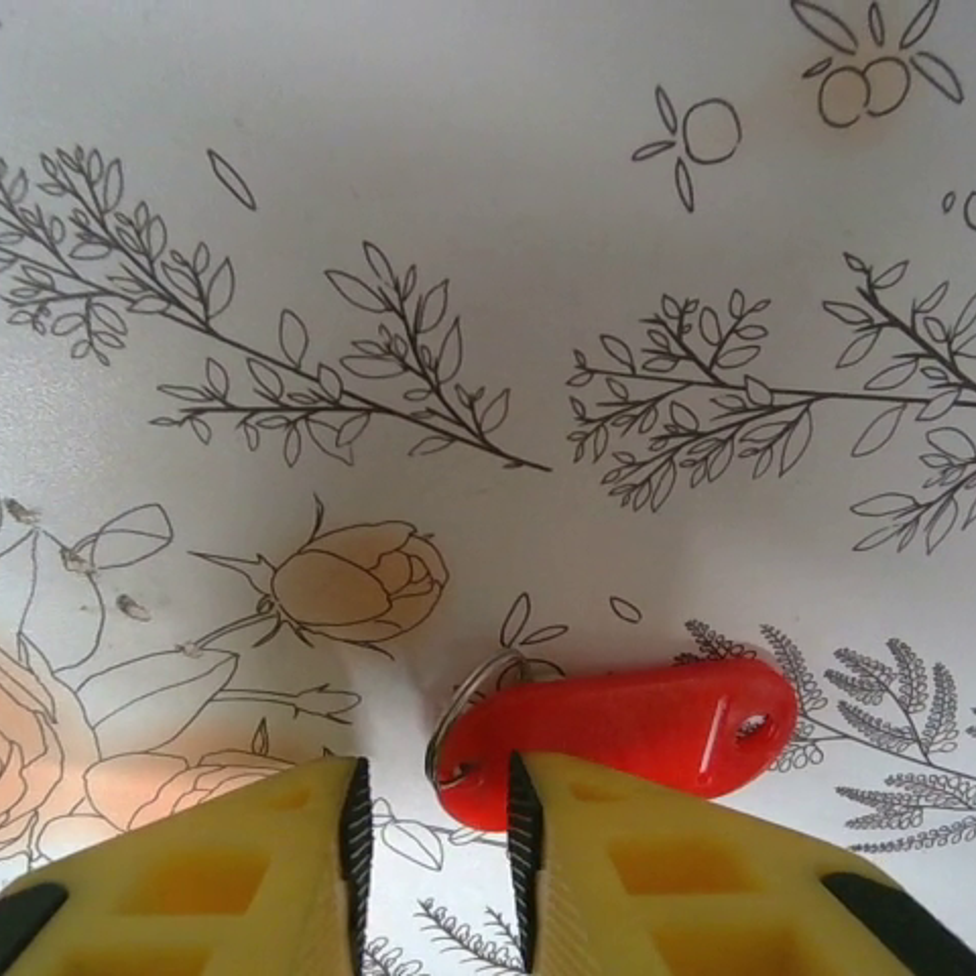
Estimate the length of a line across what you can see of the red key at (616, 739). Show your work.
Physical size ≈ 4.7 cm
Opposite edges: (440, 768), (795, 711)
Size in the image = √((795 - 440)² + (768 - 711)²) = 360 px
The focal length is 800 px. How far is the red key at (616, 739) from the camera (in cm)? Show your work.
Depth = focal length · physical size / size in the image = 800 · 4.7 / 360 = 10.4 cm
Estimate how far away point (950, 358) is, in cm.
8.6
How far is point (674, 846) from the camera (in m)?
0.072
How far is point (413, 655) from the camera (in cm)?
9.4
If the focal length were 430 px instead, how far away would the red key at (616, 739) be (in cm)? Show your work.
Depth = focal length · physical size / size in the image = 430 · 4.7 / 360 = 5.6 cm
